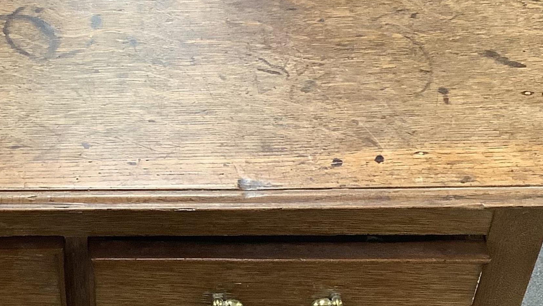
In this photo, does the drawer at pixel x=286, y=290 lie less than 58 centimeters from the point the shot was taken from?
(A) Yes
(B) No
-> B
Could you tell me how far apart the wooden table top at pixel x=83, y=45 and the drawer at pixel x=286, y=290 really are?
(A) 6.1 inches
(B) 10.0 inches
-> B
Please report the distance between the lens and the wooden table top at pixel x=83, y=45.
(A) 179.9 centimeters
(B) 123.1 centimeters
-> B
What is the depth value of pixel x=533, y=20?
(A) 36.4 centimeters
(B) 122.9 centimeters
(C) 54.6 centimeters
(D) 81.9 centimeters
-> B
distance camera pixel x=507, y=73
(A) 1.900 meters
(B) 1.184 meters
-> B
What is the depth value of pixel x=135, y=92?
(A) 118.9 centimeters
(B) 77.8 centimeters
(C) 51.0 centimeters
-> A
